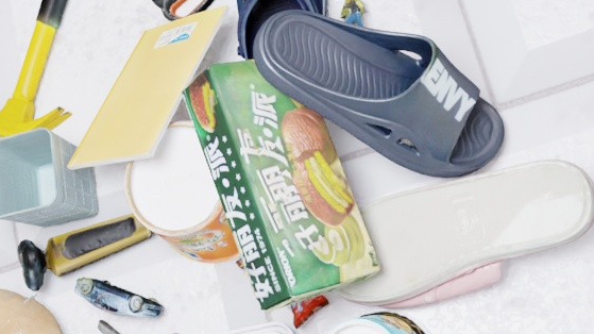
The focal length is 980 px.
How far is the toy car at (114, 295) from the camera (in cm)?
108.4
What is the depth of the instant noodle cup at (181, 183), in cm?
104.0
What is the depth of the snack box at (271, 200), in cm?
95.3
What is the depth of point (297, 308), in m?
1.016
